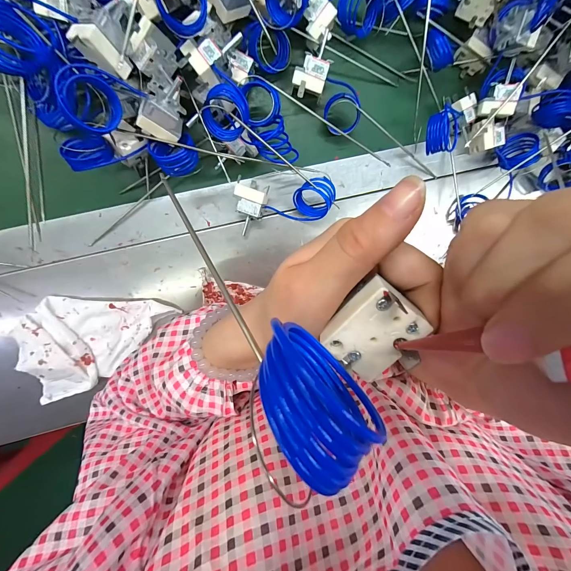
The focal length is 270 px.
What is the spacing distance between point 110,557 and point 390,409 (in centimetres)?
15.7

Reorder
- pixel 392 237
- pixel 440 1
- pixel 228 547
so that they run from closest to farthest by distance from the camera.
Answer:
1. pixel 392 237
2. pixel 228 547
3. pixel 440 1

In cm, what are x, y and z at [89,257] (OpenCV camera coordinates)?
(-23.4, -3.4, 33.7)

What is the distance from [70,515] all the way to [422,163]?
464 millimetres

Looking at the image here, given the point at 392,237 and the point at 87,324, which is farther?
the point at 87,324

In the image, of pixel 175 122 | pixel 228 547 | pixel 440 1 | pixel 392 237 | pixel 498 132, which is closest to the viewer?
pixel 392 237

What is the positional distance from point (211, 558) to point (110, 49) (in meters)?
0.35

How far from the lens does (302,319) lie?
0.11 m

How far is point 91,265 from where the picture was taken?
0.34 meters

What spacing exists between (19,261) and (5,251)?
1.7 centimetres

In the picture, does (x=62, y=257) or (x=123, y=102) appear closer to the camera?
(x=123, y=102)

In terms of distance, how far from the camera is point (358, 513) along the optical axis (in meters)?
0.15

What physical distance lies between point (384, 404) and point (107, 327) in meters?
0.34

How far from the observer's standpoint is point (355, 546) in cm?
13.6

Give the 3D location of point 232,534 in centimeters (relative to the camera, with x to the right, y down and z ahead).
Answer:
(-2.5, 11.9, 13.0)

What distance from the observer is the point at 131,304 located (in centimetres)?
34.8

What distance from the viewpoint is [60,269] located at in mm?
341

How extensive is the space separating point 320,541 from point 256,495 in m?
0.04

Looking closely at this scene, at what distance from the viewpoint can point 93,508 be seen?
169 millimetres

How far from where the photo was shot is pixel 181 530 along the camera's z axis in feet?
0.46

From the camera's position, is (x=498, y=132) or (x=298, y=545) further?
(x=498, y=132)

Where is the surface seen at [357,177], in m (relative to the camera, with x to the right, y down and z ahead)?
(0.097, -0.143, 0.353)

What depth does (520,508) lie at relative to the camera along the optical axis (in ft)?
0.44
